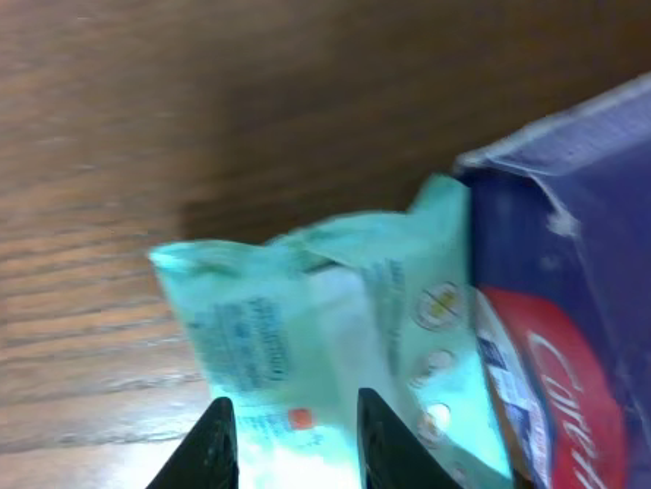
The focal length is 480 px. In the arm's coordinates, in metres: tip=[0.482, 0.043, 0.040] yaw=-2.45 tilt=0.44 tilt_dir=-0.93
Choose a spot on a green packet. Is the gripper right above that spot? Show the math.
Green packet: pixel (325, 312)
Going straight down, the gripper lands at: (281, 406)
Error right in the image ≈ 0.011 m
Error up in the image ≈ 0.024 m
Image right, in the arm's axes = (cos(yaw), sin(yaw)) = (cos(-2.45), sin(-2.45)) = (-0.770, -0.638)
Image up, in the arm's axes = (-sin(yaw), cos(yaw)) = (0.638, -0.770)
Move = error right * image right + error up * image up = 0.011 * (-0.770, -0.638) + 0.024 * (0.638, -0.770) = (0.007, -0.025) m
Target = tip + move = (0.482, 0.043) + (0.007, -0.025) = (0.489, 0.018) m
Length of the move = sqrt(0.007^2 + (-0.025)^2) = 0.026 m
Lined up (within 0.02 m)? 0.026 >= 0.02, so no
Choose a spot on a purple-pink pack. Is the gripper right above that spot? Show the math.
Purple-pink pack: pixel (615, 189)
Going straight down, the gripper lands at: (281, 406)
Error right in the image ≈ 0.062 m
Error up in the image ≈ 0.050 m
Image right, in the arm's axes = (cos(yaw), sin(yaw)) = (cos(-2.45), sin(-2.45)) = (-0.770, -0.638)
Image up, in the arm's axes = (-sin(yaw), cos(yaw)) = (0.638, -0.770)
Move = error right * image right + error up * image up = 0.062 * (-0.770, -0.638) + 0.050 * (0.638, -0.770) = (-0.016, -0.078) m
Target = tip + move = (0.482, 0.043) + (-0.016, -0.078) = (0.466, -0.035) m
Length of the move = sqrt((-0.016)^2 + (-0.078)^2) = 0.080 m
Lined up (within 0.02 m)? 0.080 >= 0.02, so no
